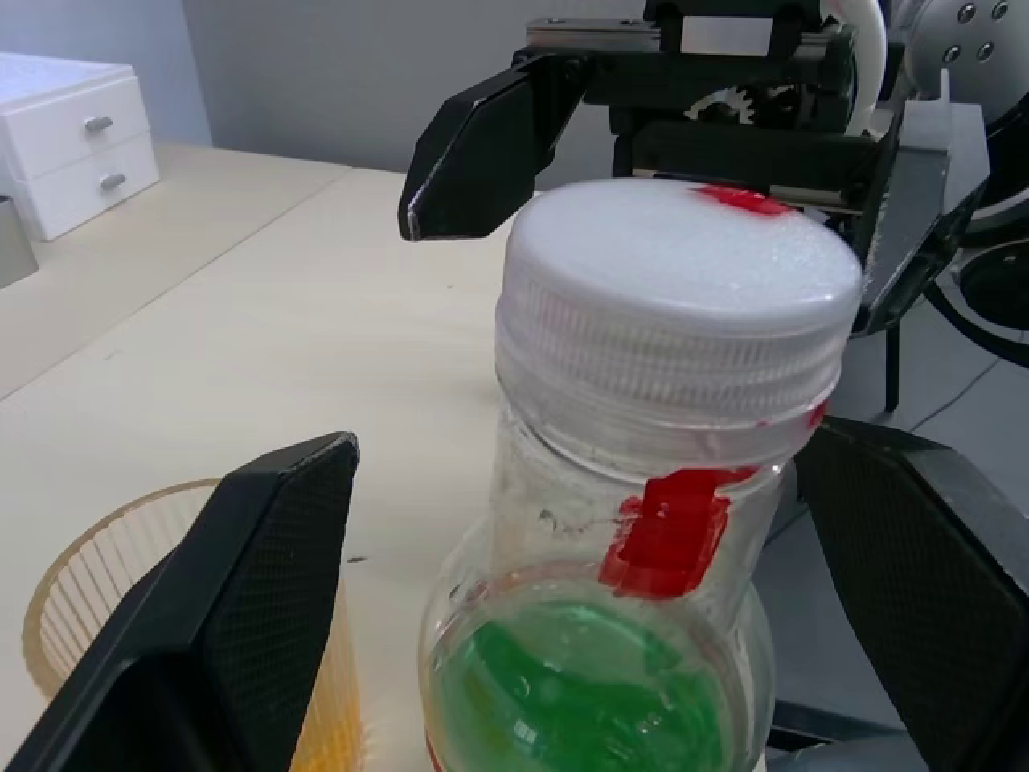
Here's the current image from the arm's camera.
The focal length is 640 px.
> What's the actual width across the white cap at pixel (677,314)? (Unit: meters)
Maybe 0.036 m.
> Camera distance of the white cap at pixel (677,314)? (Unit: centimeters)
I'd estimate 5.7 cm.
